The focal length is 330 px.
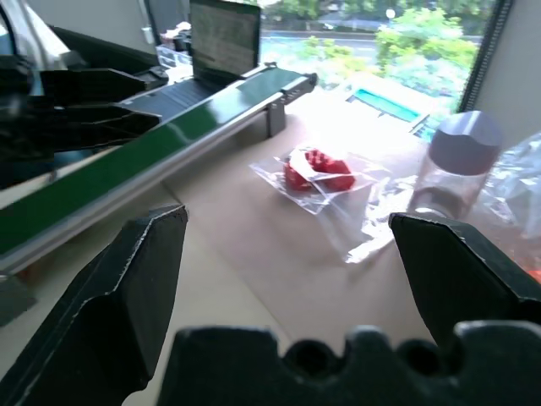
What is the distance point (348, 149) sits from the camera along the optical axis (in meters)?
0.53

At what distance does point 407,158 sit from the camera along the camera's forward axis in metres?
0.50

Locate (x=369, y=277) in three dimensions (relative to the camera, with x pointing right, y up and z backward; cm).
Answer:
(10.9, -7.7, -35.5)

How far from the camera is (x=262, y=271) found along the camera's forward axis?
37.6cm

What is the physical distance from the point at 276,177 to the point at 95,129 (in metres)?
0.26

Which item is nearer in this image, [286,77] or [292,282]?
[292,282]

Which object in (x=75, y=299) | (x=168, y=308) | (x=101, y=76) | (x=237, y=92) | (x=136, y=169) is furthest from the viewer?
(x=237, y=92)

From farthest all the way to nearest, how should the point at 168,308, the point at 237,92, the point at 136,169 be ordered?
the point at 237,92
the point at 136,169
the point at 168,308

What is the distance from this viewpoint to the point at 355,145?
53.7cm

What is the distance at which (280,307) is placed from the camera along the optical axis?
0.34 m

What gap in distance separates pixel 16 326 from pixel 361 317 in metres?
0.36

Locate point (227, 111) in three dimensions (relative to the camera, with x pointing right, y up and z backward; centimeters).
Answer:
(-6.1, 14.6, -52.2)

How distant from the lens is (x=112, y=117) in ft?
0.92

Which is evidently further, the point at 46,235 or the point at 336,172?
the point at 336,172

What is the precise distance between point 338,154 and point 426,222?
41.6cm

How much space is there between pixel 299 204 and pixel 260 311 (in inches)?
6.25

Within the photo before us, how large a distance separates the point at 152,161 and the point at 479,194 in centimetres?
37.3

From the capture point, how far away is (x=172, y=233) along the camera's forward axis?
8.7 centimetres

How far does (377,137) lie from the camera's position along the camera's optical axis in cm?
55.4

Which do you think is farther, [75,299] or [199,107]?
[199,107]

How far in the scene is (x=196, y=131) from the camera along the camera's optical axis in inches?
19.17

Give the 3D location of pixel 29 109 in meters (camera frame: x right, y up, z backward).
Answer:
(-0.182, 0.073, -0.252)

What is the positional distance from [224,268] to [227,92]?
0.32 metres
